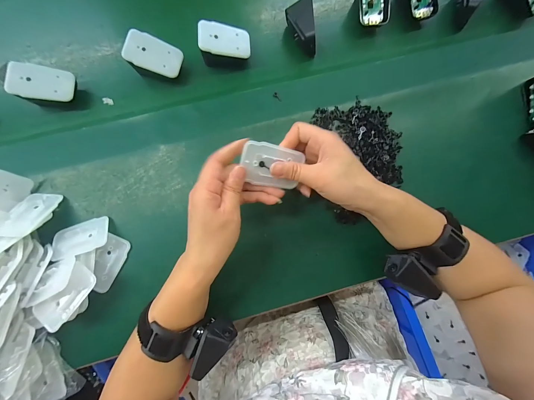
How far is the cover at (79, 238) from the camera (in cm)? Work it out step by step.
Edges: (52, 248), (108, 229)
Real span ≈ 7.3 cm
Span in pixels = √((108 - 52)² + (248 - 229)²) = 59 px
Focal length ≈ 240 px
Depth = focal length · real span / span in pixels = 240 · 7.3 / 59 = 29.7 cm
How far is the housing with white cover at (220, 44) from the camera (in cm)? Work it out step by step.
Edges: (198, 44), (250, 44)
Real span ≈ 7.2 cm
Span in pixels = 250 - 198 = 52 px
Depth = focal length · real span / span in pixels = 240 · 7.2 / 52 = 33.2 cm
